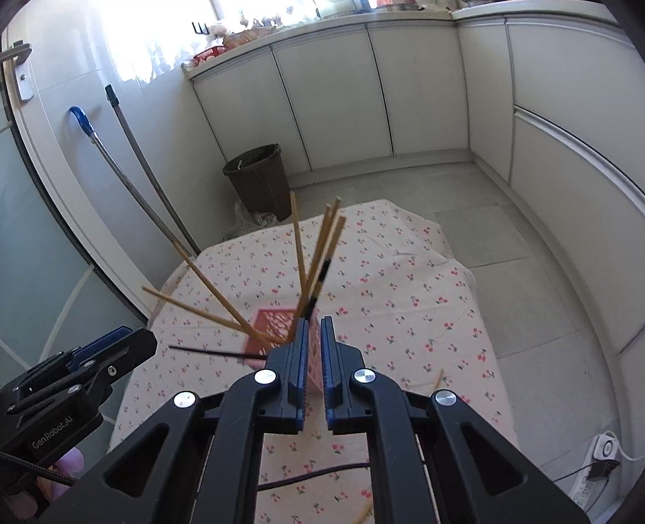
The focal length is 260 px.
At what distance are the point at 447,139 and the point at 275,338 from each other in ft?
4.011

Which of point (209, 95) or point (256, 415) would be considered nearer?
point (256, 415)

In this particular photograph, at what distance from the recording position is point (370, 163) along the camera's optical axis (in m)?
1.199

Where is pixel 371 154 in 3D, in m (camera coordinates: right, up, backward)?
(0.240, 0.516, -1.161)

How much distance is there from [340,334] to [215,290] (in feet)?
0.639

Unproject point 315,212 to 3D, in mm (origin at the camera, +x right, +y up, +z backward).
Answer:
(-32, 219, -1131)

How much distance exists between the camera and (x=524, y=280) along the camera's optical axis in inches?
23.77

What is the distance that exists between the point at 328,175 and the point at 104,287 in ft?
3.594

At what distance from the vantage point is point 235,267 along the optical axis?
1.748 feet

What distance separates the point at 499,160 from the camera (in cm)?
81.4

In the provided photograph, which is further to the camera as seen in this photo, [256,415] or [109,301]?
[109,301]

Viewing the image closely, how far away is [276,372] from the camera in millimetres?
79

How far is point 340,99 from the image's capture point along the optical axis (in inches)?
38.22

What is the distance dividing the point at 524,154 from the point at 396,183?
24.70 inches

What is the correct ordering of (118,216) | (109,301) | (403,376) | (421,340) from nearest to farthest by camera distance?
1. (403,376)
2. (421,340)
3. (109,301)
4. (118,216)

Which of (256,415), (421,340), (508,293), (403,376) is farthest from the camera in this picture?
(508,293)

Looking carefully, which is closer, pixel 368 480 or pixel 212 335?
pixel 368 480

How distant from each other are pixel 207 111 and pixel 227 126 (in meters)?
0.133

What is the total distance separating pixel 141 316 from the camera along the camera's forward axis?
0.490 m

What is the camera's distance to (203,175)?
3.284 feet

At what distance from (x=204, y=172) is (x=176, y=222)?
0.406 m

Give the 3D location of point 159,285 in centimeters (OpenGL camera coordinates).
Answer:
(-50.2, -7.1, -68.9)

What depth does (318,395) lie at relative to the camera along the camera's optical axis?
306 mm
